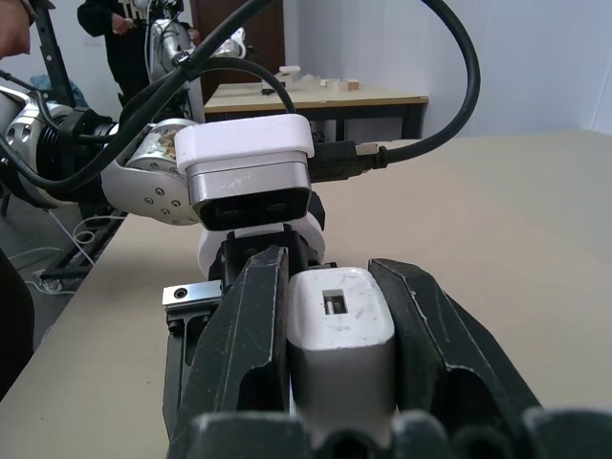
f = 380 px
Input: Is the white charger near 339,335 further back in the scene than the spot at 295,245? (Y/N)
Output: N
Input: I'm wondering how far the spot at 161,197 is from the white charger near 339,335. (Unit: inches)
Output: 7.5 inches
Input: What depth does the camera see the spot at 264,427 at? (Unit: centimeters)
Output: 4.9 centimeters
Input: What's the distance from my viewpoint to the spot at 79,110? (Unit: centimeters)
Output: 23.3 centimeters
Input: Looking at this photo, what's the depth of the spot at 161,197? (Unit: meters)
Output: 0.235 meters
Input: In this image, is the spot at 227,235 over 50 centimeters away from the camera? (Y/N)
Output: N
